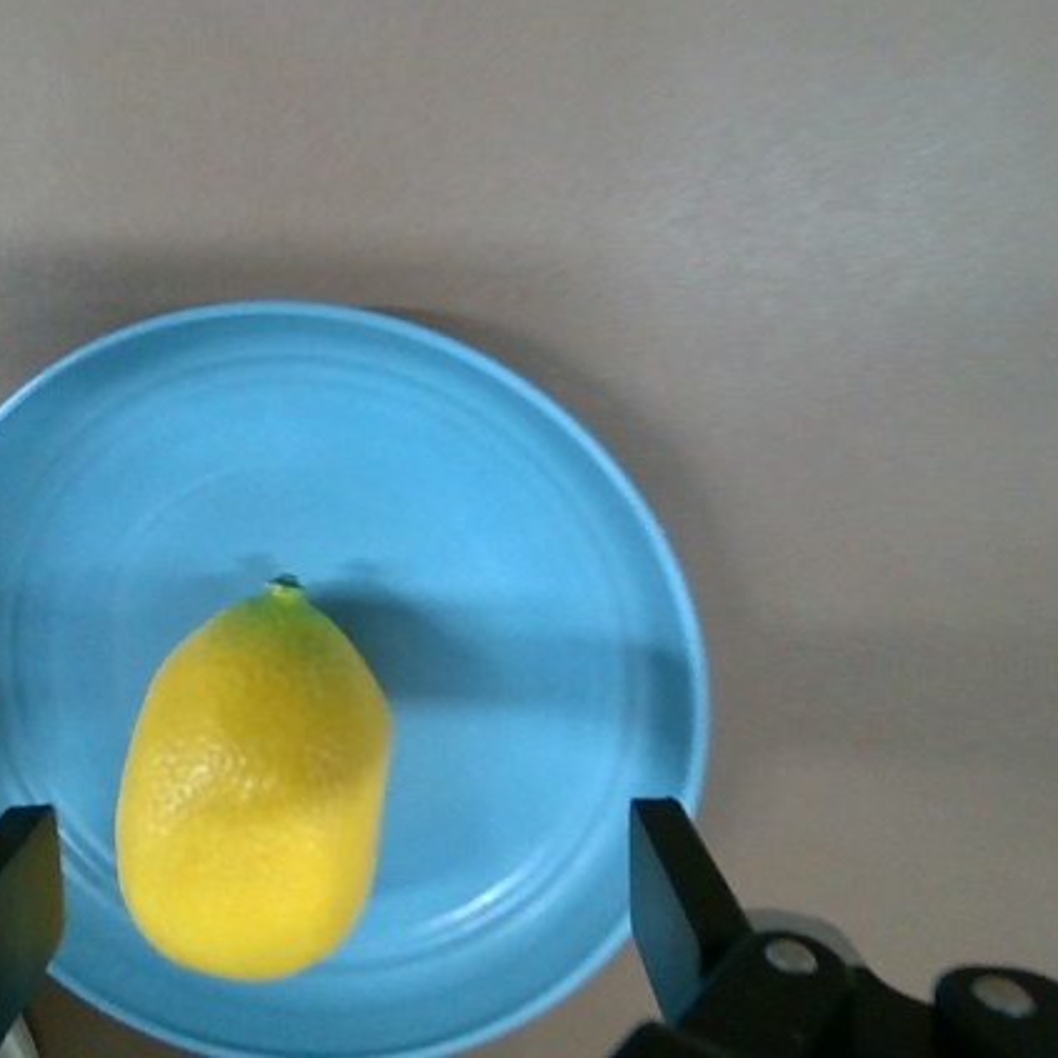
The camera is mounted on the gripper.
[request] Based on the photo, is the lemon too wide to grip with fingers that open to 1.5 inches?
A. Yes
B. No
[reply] A.
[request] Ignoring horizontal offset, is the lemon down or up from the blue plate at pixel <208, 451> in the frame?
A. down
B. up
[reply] A.
